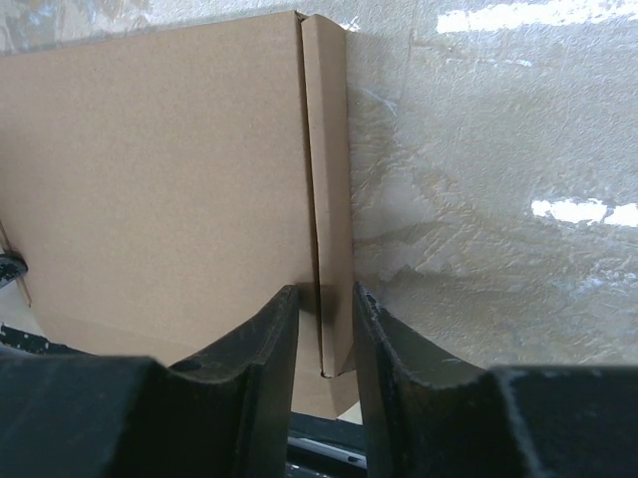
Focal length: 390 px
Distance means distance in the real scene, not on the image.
(1) Can you estimate how far pixel (473, 321) is from pixel (93, 350)? Tell me briefly.
Solution: That's roughly 0.209 meters.
(2) Can you estimate how far pixel (530, 350) is from pixel (57, 133)? Tell me briefly.
Solution: That's roughly 0.221 meters.
(3) Can you estimate how far pixel (297, 249) is from pixel (516, 298)? Tell me briefly.
Solution: That's roughly 0.086 meters.
